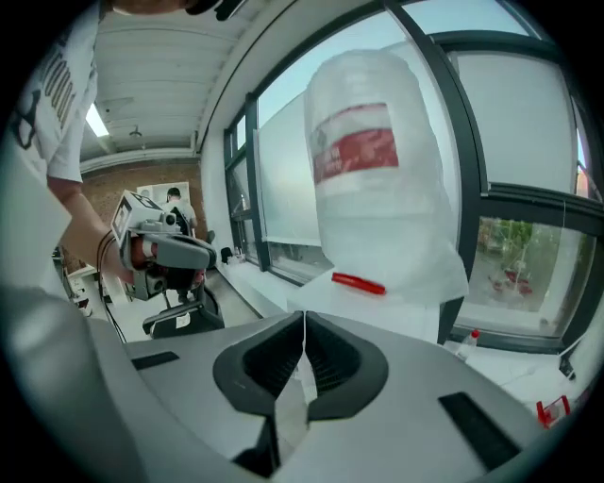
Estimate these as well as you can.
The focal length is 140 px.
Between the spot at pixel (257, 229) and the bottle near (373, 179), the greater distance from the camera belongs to the spot at pixel (257, 229).
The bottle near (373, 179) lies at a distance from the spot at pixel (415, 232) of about 0.10 m.
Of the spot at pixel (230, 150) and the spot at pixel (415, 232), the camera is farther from the spot at pixel (230, 150).
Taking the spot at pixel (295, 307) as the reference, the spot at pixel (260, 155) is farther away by 1.13 m.
